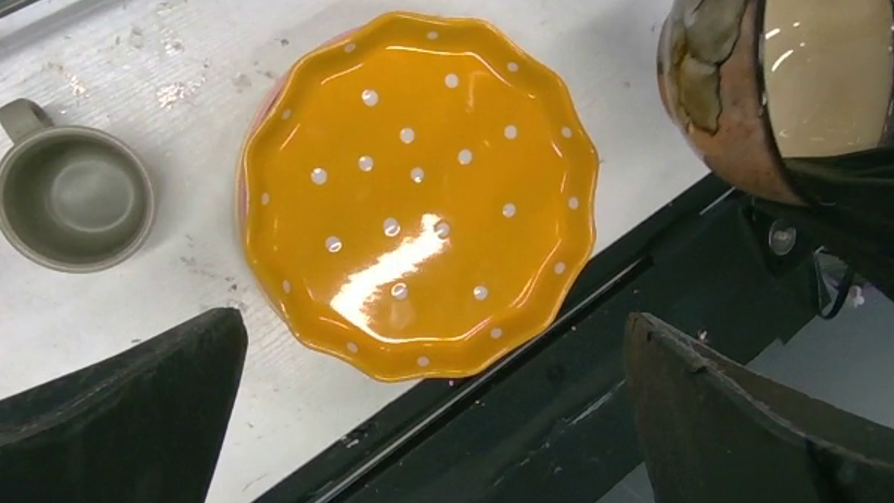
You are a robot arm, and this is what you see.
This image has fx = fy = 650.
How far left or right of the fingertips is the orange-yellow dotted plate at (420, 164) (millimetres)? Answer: 16mm to the left or so.
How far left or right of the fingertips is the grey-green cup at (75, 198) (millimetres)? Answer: 191mm to the left or so.
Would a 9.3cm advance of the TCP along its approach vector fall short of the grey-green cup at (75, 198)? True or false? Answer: true
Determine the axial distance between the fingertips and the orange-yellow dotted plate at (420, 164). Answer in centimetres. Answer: That'd be 17.7cm.
